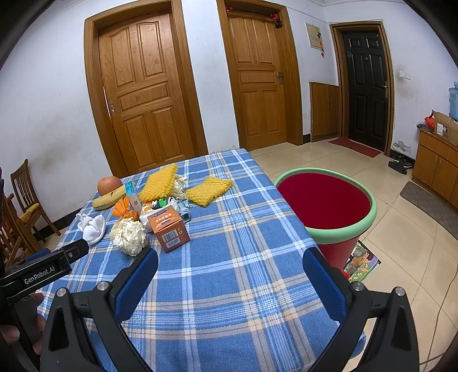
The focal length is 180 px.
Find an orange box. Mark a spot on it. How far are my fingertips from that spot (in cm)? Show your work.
Where the fingertips would meet: pixel (230, 247), depth ≈ 12.9 cm
Orange box: pixel (167, 225), depth ≈ 22.8 cm
Forward = object depth − fingertip depth = 22.8 − 12.9 = 9.9 cm
Right of the fingertips ≈ -8.5 cm
Down from the fingertips ≈ 0.0 cm
Total distance = √(forward² + right² + down²) = √(9.9² + (-8.5)² + 0.0²) = 13.0 cm
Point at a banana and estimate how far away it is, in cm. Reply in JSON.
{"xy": [104, 202], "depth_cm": 36.6}
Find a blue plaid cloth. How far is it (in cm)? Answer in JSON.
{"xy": [231, 300], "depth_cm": 17.1}
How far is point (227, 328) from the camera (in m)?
0.143
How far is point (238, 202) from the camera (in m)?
0.322
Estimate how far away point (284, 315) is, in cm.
14.5
